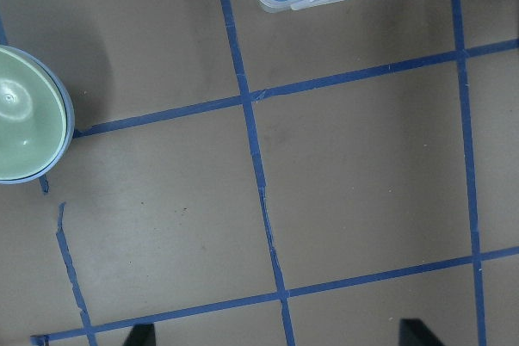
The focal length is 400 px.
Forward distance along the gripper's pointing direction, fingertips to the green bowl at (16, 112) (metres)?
Approximately 0.282 m.
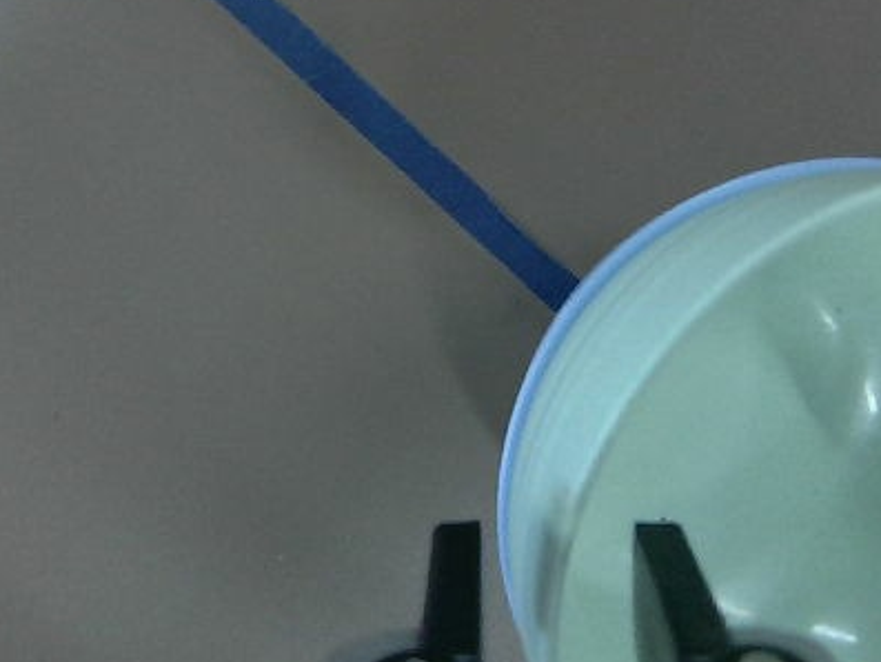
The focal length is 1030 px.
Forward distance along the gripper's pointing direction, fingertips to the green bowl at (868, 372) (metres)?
Approximately 0.076 m.
